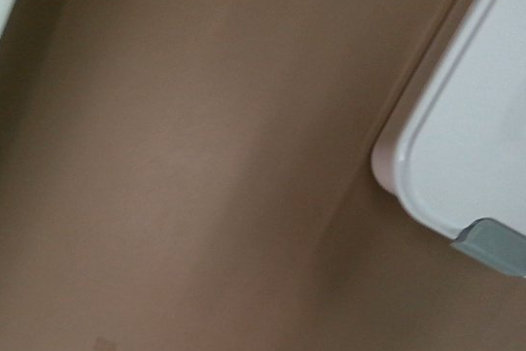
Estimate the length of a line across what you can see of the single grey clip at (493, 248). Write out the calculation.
Actual size ≈ 3.8 cm
Edges: (485, 265), (506, 225)
Size in pixels = √((506 − 485)² + (265 − 225)²) = 45 px
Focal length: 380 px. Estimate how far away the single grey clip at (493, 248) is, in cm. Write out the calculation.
Distance from the camera = focal length × actual size ÷ size in pixels = 380 × 3.8 ÷ 45 = 32.1 cm
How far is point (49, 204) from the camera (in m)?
0.468
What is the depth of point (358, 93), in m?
0.434
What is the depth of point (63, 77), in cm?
43.9
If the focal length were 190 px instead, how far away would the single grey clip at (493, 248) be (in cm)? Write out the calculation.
Distance from the camera = focal length × actual size ÷ size in pixels = 190 × 3.8 ÷ 45 = 16.0 cm
